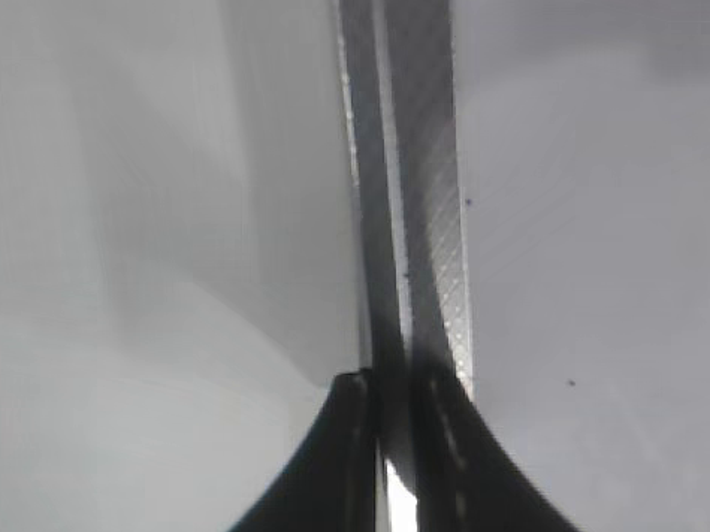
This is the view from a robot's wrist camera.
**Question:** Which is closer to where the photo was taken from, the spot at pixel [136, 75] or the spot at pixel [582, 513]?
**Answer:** The spot at pixel [136, 75]

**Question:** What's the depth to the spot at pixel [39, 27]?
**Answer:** 14.1 centimeters

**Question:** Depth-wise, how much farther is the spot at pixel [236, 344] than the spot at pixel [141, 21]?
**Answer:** 2.3 centimeters

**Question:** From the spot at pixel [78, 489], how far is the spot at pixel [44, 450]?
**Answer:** 1.2 centimeters

